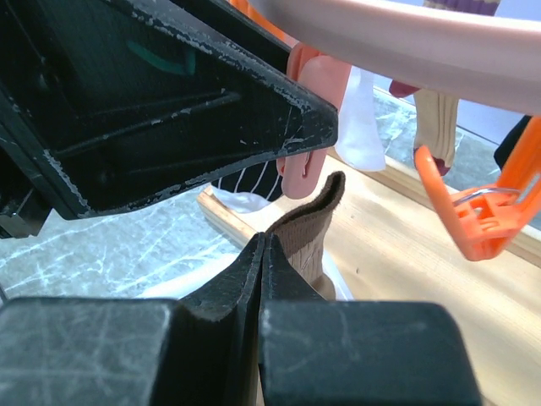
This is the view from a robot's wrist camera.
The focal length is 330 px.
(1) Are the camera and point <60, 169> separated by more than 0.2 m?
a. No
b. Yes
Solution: a
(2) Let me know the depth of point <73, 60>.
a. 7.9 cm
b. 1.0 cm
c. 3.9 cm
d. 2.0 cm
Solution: a
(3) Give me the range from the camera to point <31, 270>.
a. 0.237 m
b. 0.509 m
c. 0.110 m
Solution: b
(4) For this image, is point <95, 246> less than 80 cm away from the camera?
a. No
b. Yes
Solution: b
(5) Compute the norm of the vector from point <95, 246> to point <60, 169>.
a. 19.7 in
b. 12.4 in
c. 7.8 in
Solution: a
